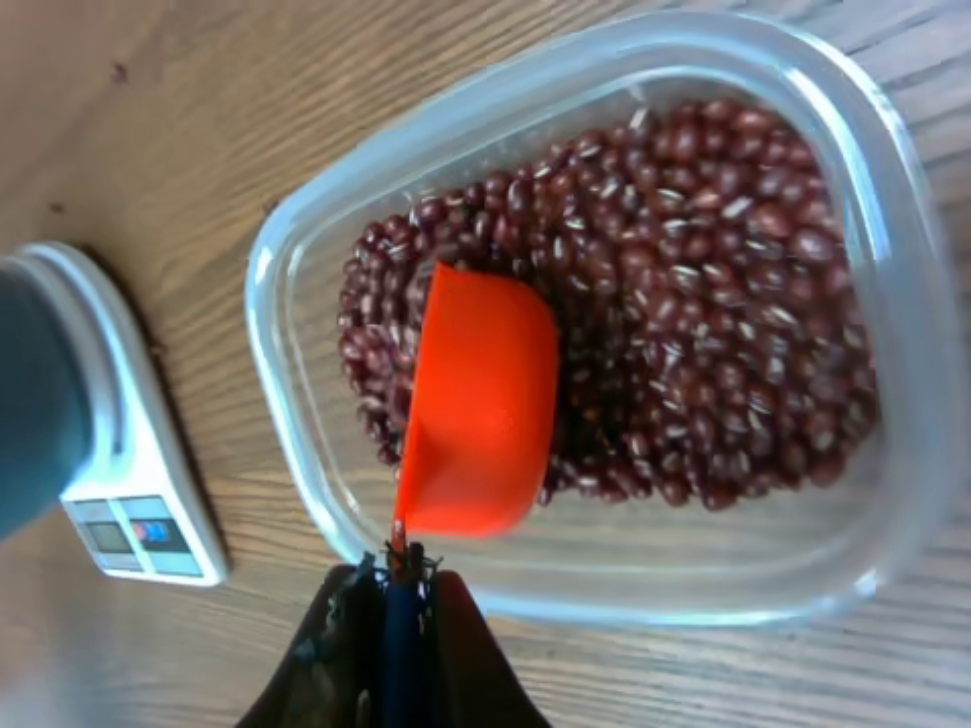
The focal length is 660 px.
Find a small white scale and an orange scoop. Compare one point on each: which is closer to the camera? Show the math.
Small white scale: at (130, 499), depth ≈ 39.2 cm
Orange scoop: at (487, 449), depth ≈ 13.6 cm
Depths: 13.6 < 39.2
Closer: orange scoop
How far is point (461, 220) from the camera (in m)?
0.174
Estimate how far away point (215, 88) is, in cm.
28.4
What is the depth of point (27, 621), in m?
0.672
